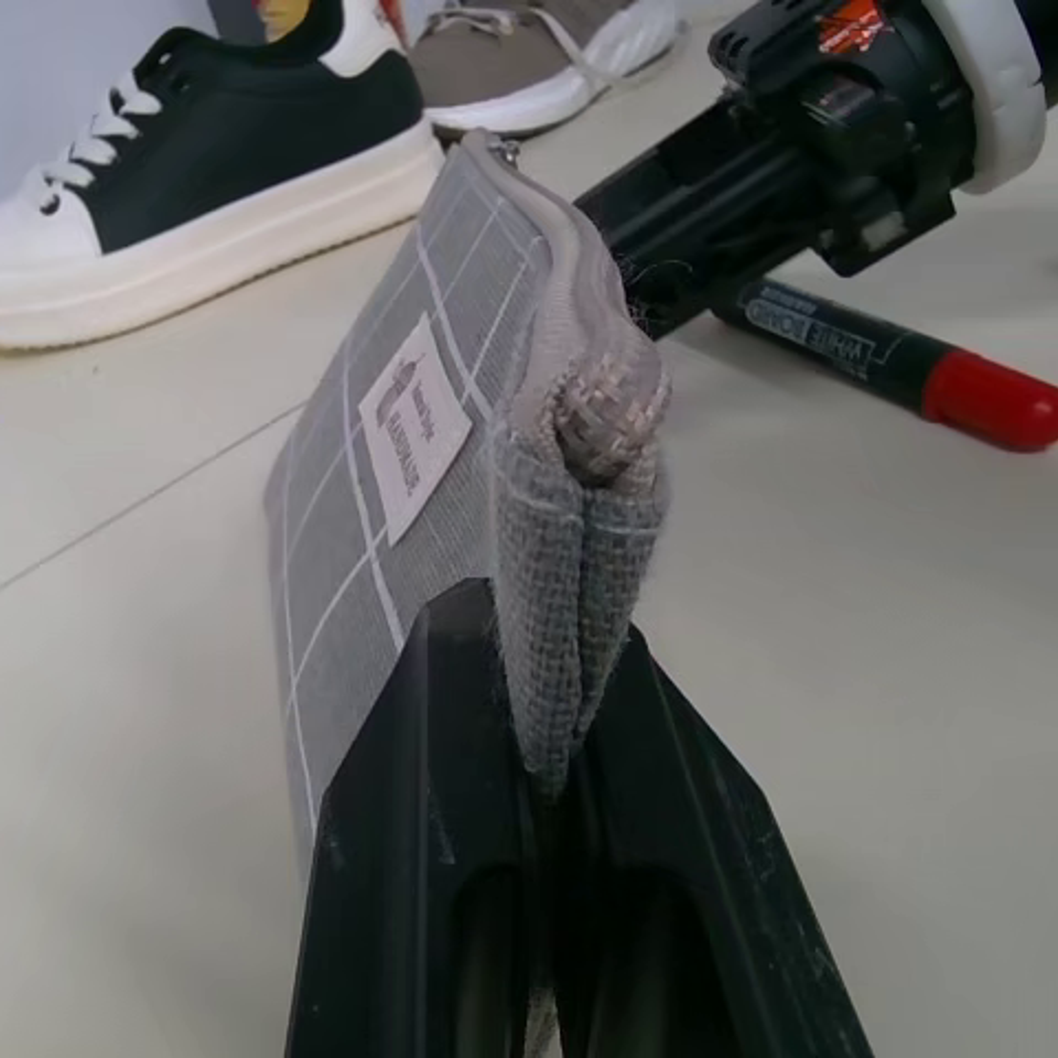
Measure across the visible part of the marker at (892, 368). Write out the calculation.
Real span: about 1.9 cm
Edges: (881, 398), (908, 328)
Apparent span = sqrt((908 - 881)^2 + (398 - 328)^2) = 75 px
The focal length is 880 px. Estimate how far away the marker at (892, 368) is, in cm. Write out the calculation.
Depth = focal length * real span / apparent span = 880 * 1.9 / 75 = 22.3 cm
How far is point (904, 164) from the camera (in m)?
0.184
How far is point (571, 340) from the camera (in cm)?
6.8
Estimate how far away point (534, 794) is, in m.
0.064
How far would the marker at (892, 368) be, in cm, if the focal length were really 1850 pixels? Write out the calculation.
Depth = focal length * real span / apparent span = 1850 * 1.9 / 75 = 46.9 cm
